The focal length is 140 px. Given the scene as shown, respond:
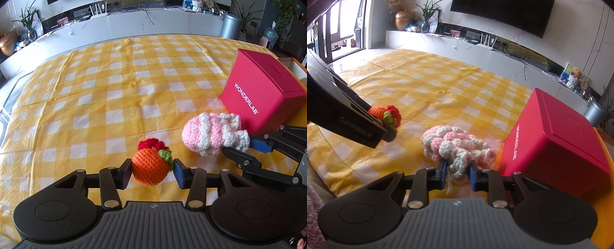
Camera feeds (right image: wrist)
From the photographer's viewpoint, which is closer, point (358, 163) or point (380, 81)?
point (358, 163)

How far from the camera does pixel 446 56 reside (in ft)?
5.22

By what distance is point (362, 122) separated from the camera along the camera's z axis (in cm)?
8.4

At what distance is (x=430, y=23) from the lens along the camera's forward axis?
153.4cm

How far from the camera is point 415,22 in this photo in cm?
162.0

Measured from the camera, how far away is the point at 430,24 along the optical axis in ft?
5.09

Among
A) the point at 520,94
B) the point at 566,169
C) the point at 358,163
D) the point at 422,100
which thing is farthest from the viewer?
the point at 520,94

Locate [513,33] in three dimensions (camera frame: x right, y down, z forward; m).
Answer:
(0.649, -1.133, 1.320)

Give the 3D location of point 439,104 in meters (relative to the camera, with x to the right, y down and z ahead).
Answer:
(-0.037, -0.049, 0.284)

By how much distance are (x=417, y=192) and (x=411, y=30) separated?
2148 millimetres

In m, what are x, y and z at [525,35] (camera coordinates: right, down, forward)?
(0.783, -1.088, 1.277)

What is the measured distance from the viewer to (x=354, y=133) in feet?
0.27

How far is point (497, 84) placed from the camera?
423mm

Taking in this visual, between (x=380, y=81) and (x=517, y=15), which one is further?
(x=517, y=15)

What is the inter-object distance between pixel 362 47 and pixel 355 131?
2597 millimetres

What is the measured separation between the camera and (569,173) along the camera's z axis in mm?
103

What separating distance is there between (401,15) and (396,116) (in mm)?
2154

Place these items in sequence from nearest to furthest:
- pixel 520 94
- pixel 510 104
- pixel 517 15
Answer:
pixel 510 104
pixel 520 94
pixel 517 15

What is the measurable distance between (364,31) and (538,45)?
8.180 ft

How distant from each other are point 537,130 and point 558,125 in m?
0.02

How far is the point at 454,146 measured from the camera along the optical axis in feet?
0.43

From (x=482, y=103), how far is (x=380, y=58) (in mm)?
419

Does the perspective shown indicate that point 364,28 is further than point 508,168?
Yes
